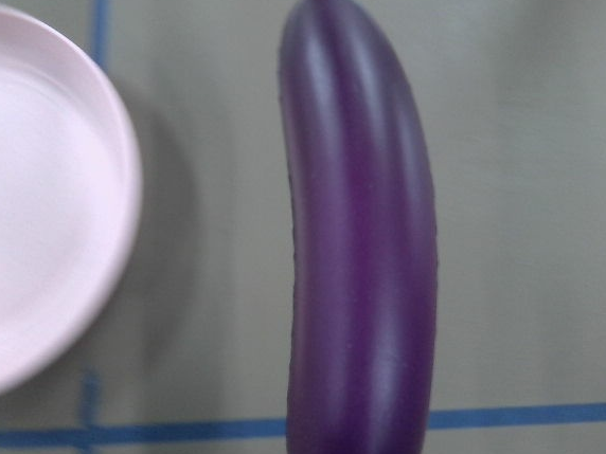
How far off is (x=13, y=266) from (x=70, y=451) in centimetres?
10.9

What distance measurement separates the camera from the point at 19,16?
29.0 cm

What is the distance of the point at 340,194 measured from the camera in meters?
0.102

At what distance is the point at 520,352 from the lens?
11.03 inches

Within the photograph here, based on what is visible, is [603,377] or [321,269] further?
[603,377]

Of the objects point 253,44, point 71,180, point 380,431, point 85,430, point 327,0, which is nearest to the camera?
point 380,431

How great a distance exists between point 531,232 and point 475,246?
37 millimetres

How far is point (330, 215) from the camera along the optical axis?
103 millimetres

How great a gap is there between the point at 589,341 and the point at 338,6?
0.843ft

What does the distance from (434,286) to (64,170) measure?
0.854ft

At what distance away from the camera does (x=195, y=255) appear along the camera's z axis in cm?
29.1

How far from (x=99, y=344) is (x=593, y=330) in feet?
0.934

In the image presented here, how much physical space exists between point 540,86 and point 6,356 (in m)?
0.359

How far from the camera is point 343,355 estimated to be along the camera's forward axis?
99mm

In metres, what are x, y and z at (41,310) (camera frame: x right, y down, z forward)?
(-0.147, 0.047, 0.279)

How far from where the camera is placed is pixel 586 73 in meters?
0.326

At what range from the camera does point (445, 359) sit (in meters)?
0.278

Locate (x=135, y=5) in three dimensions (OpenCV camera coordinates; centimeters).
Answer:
(-11.1, -14.7, 33.0)

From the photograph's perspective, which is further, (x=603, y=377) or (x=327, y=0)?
(x=603, y=377)

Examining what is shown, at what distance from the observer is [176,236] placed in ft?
0.964

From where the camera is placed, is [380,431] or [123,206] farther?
[123,206]

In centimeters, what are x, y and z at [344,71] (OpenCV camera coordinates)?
(0.9, -3.4, 10.9)

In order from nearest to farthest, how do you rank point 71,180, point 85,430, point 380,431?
point 380,431 < point 85,430 < point 71,180
